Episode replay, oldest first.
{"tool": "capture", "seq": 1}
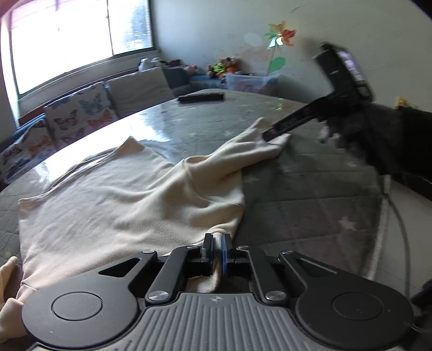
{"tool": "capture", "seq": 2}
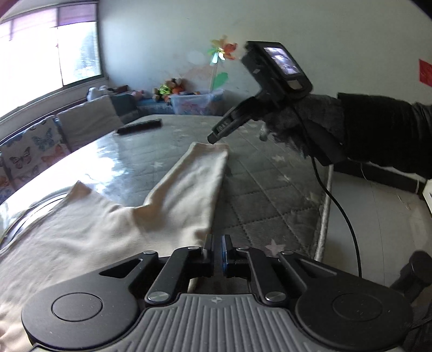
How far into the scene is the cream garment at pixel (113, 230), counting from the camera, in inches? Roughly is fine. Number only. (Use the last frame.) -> 9
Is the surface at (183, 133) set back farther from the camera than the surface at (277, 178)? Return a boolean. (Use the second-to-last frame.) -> True
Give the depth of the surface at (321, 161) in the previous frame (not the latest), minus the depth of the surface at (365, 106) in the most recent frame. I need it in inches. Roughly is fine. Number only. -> 4
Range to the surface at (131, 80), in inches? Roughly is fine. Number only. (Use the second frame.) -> 84
